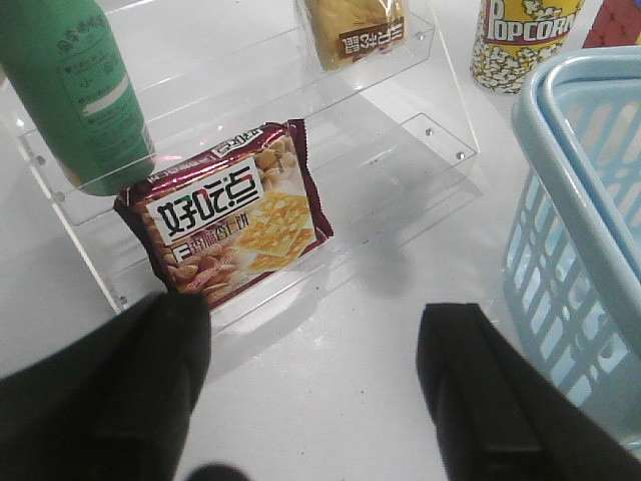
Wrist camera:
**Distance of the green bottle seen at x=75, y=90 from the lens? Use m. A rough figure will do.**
0.29 metres

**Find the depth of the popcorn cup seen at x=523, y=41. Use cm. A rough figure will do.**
52 centimetres

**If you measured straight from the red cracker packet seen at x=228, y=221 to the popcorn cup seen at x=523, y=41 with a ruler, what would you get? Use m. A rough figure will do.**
0.38 metres

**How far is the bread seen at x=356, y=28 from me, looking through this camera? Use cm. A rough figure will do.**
40 centimetres

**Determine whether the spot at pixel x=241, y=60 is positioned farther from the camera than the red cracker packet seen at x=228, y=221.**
yep

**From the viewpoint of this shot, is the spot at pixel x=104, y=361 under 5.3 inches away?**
yep

